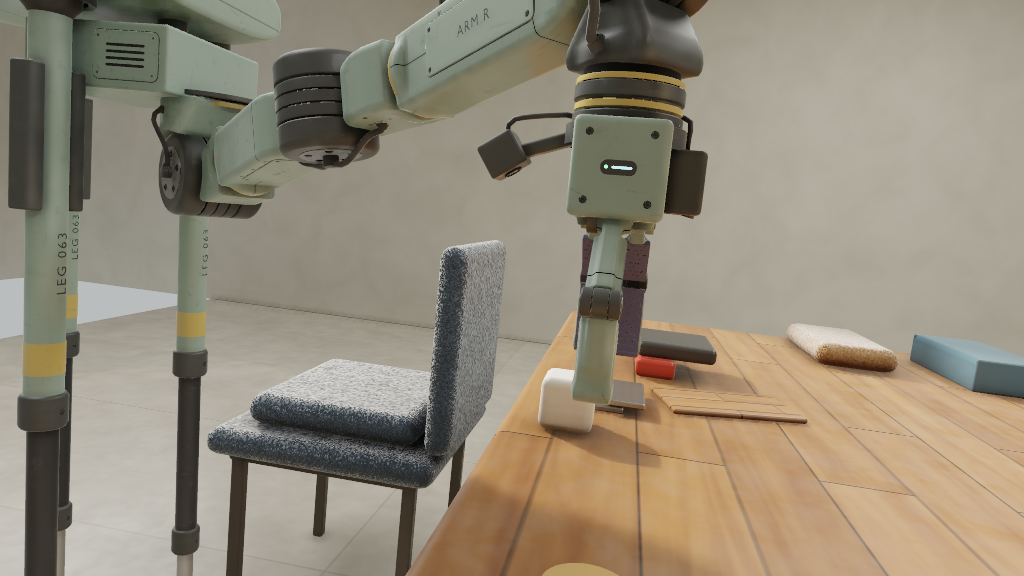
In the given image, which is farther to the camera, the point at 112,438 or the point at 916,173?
the point at 916,173

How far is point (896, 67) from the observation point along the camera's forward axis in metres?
4.518

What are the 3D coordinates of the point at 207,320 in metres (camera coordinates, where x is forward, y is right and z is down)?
(4.753, -2.186, 0.233)

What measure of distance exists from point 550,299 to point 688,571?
15.212 feet

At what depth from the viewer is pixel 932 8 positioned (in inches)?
174.97

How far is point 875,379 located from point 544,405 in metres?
0.774

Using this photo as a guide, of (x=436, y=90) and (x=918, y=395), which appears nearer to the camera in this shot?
(x=436, y=90)

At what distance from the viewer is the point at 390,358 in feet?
13.748

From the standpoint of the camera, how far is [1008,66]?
4401 millimetres

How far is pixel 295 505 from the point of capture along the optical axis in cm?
213.6

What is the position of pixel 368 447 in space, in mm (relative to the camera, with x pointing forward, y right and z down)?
(1420, -308, 342)

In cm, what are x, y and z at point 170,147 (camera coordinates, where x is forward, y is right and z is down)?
(86.7, -44.7, -18.4)

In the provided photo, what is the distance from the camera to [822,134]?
4641mm

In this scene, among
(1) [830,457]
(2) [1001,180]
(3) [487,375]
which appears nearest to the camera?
(1) [830,457]

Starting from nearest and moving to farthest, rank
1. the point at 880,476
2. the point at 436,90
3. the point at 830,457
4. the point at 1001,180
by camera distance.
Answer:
the point at 436,90 < the point at 880,476 < the point at 830,457 < the point at 1001,180

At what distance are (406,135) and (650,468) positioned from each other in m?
4.812

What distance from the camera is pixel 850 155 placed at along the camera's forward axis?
4623 mm

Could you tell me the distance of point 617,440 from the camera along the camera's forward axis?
0.722 meters

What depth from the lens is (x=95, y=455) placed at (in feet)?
7.721

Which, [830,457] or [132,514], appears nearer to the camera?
[830,457]

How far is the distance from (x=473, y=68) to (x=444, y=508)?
78.01 inches

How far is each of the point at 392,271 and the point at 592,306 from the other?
5.077m

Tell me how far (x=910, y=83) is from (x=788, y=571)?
197.54 inches
